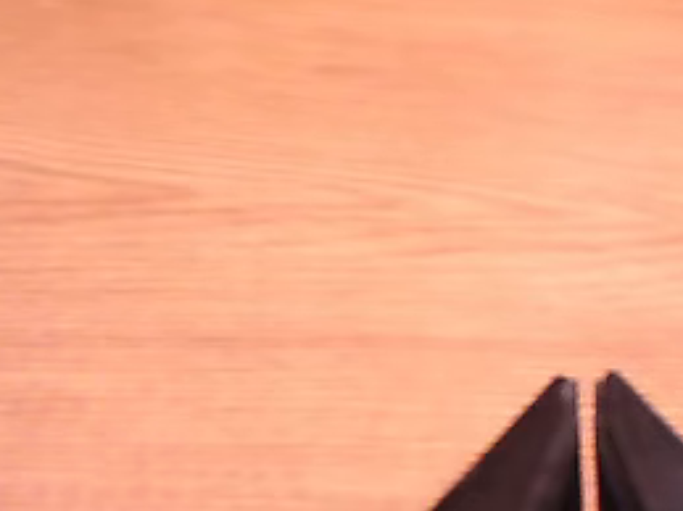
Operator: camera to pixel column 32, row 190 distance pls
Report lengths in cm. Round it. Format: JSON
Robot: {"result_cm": 33}
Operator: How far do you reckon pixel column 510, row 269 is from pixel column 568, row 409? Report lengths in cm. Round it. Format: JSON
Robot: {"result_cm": 18}
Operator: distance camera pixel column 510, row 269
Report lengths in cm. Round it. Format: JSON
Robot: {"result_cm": 30}
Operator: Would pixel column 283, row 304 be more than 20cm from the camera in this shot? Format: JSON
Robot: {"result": true}
